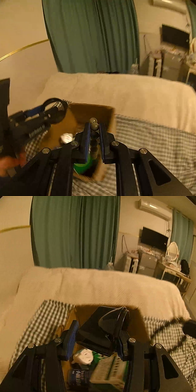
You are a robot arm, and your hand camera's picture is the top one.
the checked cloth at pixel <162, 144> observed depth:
307 mm
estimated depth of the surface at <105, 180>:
242 mm
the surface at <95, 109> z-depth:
382 mm
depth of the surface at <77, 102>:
573 mm
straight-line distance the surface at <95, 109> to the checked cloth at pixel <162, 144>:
357 mm
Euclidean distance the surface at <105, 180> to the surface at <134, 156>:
308 mm
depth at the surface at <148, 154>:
62 mm
